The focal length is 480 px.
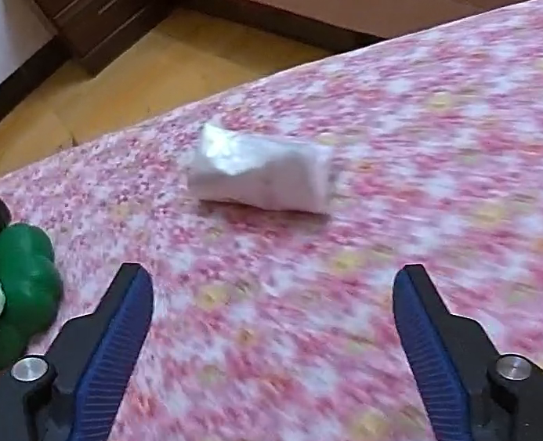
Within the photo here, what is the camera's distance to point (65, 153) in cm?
33.2

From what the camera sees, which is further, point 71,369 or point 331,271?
point 331,271

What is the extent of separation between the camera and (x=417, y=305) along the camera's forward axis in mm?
101

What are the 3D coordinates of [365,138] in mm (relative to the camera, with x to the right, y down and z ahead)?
(45, -39, 226)

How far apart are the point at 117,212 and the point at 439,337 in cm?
21.7

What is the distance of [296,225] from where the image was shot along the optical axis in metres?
0.214

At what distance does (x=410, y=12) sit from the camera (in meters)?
0.797

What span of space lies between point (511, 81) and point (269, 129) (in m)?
0.128

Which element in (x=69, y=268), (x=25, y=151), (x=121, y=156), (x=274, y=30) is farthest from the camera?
(x=25, y=151)

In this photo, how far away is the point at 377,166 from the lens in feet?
0.701

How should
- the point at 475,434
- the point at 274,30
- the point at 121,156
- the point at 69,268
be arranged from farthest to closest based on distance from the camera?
the point at 274,30
the point at 121,156
the point at 69,268
the point at 475,434

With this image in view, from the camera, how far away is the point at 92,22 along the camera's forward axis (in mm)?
1538

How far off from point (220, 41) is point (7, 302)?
1359 mm

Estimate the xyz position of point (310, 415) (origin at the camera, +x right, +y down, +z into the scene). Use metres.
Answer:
(0.013, 0.070, 0.163)

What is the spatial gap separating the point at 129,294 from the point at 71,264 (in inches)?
6.96

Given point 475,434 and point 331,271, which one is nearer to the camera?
point 475,434

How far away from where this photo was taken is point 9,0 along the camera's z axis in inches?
62.10

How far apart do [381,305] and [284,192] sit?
65mm

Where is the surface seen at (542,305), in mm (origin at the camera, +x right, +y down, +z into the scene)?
(93, 33, 148)

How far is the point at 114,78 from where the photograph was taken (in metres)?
1.579

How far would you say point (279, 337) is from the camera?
0.607ft

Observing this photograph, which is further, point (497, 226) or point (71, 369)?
point (497, 226)

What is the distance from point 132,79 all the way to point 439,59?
146.5 cm
